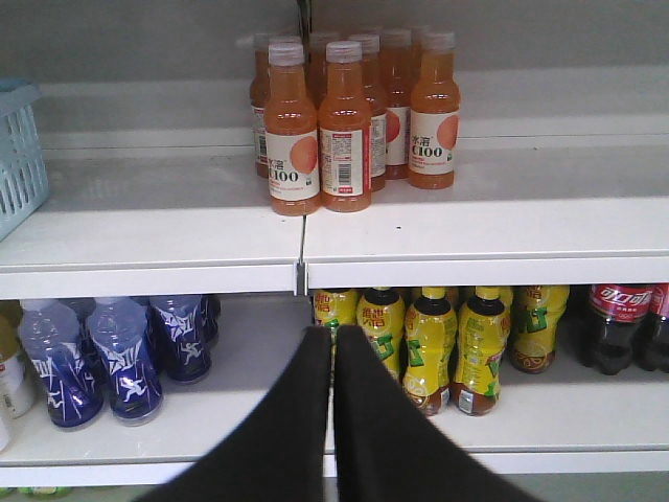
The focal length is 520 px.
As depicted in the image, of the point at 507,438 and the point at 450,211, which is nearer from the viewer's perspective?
the point at 450,211

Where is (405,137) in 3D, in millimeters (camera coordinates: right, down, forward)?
(101, -133, 714)

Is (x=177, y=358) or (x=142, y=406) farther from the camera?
(x=177, y=358)

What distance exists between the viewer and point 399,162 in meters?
0.73

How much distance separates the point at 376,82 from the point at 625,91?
0.44 metres

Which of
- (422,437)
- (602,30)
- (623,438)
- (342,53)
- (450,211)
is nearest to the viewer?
(422,437)

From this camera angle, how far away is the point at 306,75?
0.62 m

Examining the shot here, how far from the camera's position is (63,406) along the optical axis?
2.336 ft

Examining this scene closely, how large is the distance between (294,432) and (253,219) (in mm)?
575

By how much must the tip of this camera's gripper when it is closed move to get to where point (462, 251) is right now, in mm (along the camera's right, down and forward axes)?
(140, -11, 434)

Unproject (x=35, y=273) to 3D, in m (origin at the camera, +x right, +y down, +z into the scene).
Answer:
(-0.309, 0.042, 0.544)

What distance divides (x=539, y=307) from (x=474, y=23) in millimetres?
427

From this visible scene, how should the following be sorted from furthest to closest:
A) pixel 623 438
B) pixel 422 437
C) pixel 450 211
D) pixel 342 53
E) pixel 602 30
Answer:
1. pixel 602 30
2. pixel 623 438
3. pixel 450 211
4. pixel 342 53
5. pixel 422 437

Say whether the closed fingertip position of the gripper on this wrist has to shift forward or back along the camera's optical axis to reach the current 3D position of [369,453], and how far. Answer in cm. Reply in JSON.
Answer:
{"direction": "back", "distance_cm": 5.2}

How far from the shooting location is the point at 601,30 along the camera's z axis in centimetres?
76.7

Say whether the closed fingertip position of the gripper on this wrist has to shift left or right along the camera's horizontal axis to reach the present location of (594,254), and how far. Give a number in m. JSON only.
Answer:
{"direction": "right", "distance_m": 0.276}

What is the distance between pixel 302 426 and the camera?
0.08 metres

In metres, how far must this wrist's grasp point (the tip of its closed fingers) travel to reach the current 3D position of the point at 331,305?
0.60

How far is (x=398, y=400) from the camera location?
8.5 centimetres

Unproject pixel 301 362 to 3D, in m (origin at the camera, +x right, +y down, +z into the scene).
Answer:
(-0.006, 0.024, 0.097)

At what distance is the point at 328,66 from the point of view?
58.7 centimetres

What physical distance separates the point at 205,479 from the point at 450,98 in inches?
25.68

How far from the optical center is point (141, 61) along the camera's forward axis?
791 mm

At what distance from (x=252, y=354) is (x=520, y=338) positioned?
42.6 centimetres

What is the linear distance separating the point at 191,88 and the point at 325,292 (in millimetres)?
383

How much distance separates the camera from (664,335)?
76.0cm

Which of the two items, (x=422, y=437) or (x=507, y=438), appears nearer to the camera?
(x=422, y=437)
